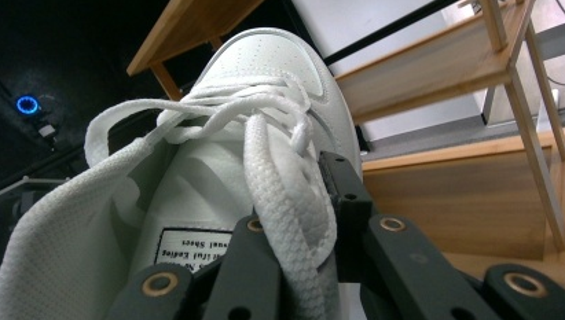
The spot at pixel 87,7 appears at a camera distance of 120.5 cm.
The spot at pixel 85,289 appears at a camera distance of 8.1 cm.
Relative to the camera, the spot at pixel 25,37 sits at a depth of 109.4 cm.
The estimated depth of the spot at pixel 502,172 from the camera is 37.2 cm.
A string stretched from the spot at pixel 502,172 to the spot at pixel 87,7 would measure 150.1 cm.
